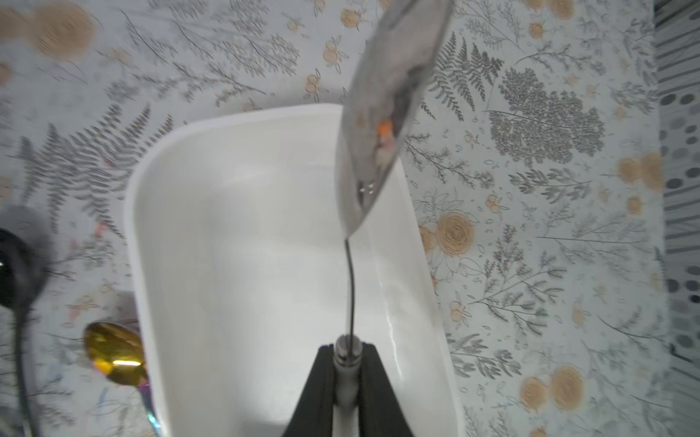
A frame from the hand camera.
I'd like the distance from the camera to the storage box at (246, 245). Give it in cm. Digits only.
19.6
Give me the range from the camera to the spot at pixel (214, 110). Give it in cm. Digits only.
20.6
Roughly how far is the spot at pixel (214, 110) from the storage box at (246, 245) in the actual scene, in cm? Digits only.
11.0
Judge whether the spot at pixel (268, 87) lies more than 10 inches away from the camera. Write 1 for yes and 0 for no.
0
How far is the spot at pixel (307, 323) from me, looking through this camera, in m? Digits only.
0.199
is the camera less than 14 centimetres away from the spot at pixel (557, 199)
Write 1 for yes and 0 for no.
0
